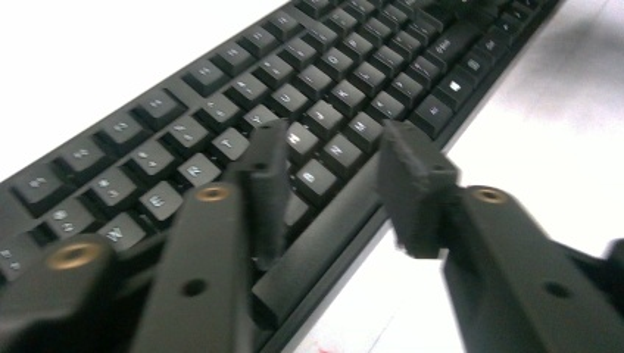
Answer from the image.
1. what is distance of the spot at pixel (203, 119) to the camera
6.0 inches
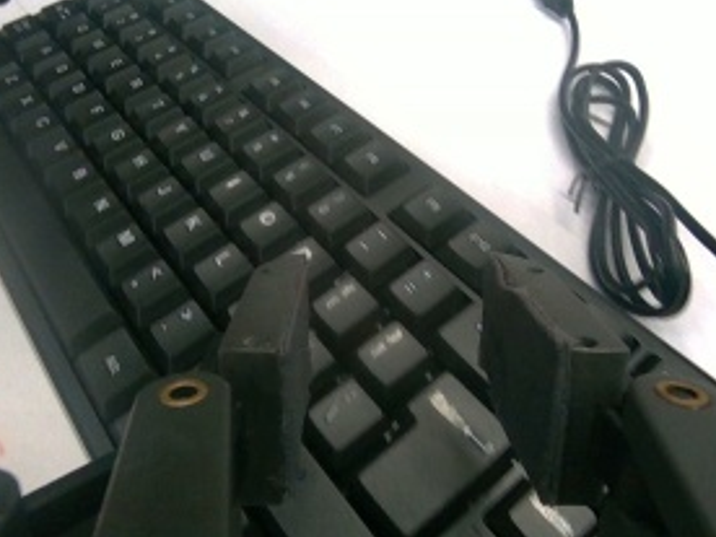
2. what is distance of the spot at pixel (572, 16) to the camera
10.2 inches
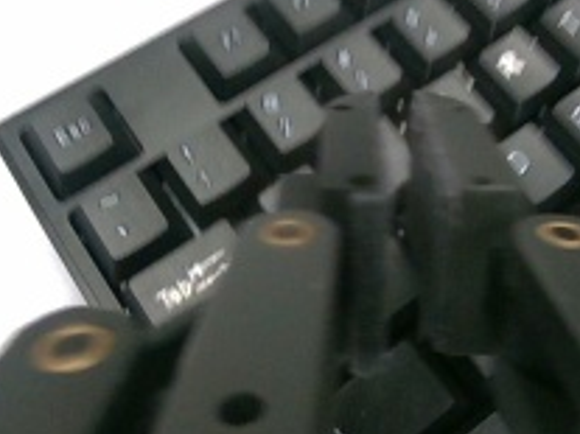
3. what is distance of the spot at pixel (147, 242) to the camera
4.6 inches
